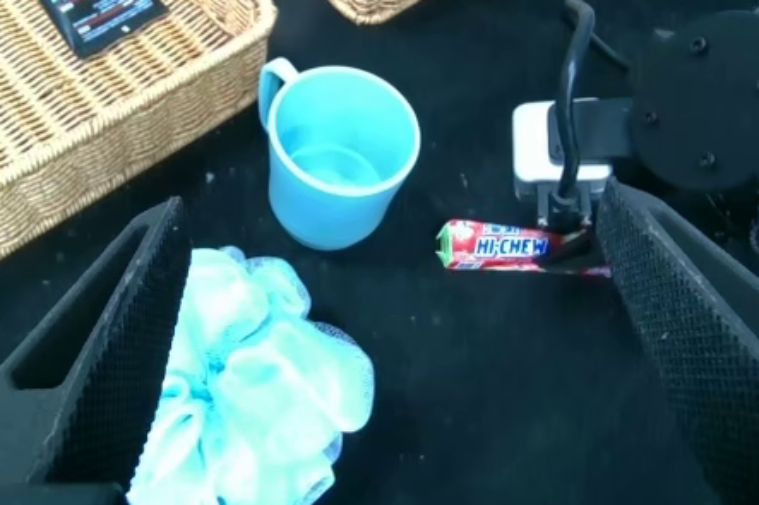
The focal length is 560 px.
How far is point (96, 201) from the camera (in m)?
0.344
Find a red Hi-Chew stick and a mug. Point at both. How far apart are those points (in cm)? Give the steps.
Red Hi-Chew stick: at (480, 245), depth ≈ 34.4 cm
Mug: at (338, 118), depth ≈ 33.0 cm
Difference in the image plane ≈ 11.6 cm
Depth difference = 34.4 - 33.0 = 1.4 cm
Distance = sqrt(difference in the image plane^2 + depth difference^2) = sqrt(11.6^2 + 1.4^2) = 11.7 cm
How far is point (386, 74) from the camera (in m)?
0.426
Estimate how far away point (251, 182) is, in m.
0.368
